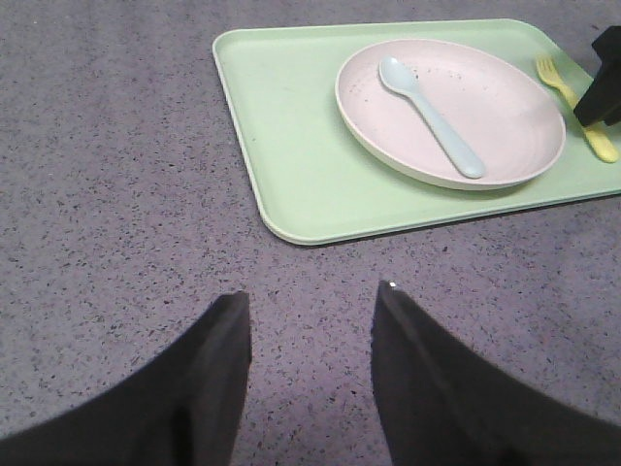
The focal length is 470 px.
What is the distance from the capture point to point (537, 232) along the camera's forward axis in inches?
14.37

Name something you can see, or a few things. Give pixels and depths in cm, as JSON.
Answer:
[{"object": "spoon", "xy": [432, 116], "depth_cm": 41.9}]

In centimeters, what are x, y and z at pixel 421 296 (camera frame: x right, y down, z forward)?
(7.3, 5.6, 31.6)

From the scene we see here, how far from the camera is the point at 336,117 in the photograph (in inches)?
16.59

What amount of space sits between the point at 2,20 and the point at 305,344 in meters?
0.434

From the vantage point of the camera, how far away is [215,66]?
45.5 cm

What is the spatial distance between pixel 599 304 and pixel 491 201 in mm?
101

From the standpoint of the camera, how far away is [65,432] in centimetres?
6.3

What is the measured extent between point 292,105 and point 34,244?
0.231 metres

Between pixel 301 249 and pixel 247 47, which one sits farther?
pixel 247 47

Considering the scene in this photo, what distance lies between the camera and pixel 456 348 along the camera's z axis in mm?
87

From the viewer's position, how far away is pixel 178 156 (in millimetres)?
371

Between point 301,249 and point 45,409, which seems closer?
point 45,409

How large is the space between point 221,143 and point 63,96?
14.1 centimetres

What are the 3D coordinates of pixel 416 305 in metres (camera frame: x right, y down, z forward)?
(0.024, 0.021, 0.107)

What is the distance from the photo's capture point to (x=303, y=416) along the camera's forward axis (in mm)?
258

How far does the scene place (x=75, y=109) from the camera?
1.291 ft

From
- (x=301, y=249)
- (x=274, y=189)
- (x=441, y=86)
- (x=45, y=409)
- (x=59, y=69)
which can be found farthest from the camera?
(x=441, y=86)
